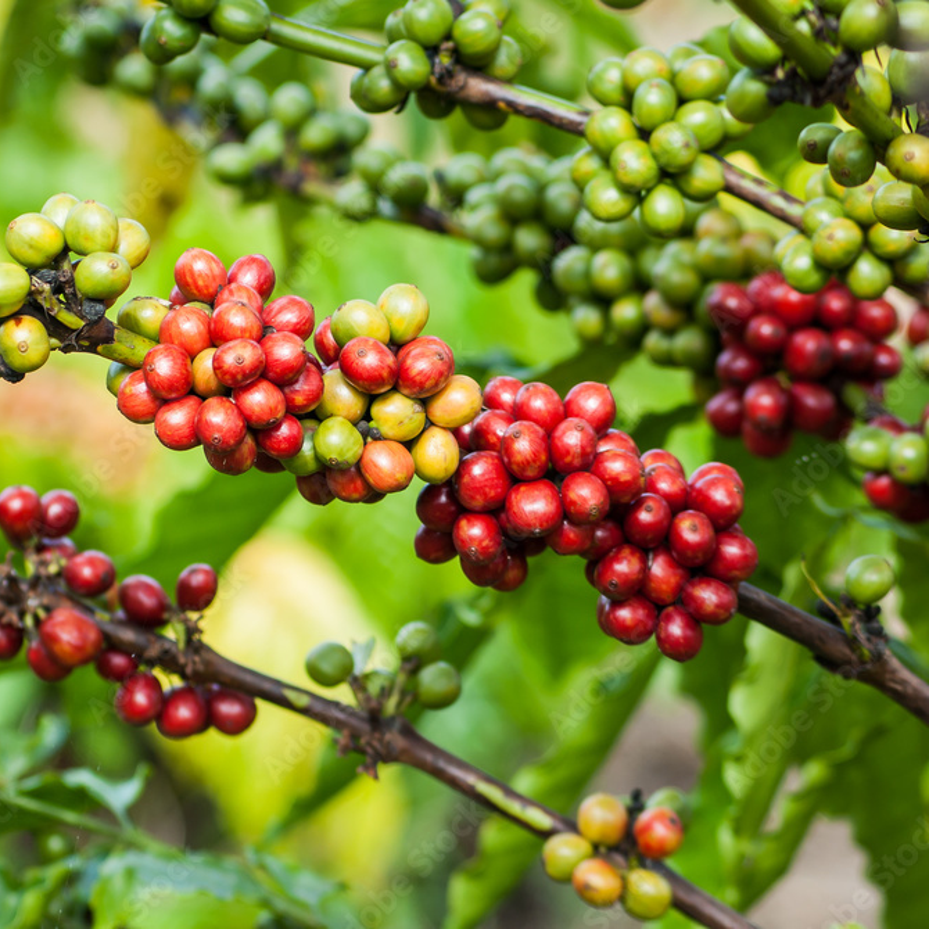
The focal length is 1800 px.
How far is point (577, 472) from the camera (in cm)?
40.4
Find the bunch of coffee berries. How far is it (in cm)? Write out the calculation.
Position in the image: (289, 390)
Opposite edges: (119, 320), (466, 420)
Span in the image = √((466 − 119)² + (420 − 320)²) = 361 px
Actual span ≈ 8.0 cm
Distance from the camera = focal length × actual span ÷ span in the image = 1800 × 8.0 ÷ 361 = 39.9 cm
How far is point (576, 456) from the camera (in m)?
0.400
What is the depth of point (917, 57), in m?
0.401
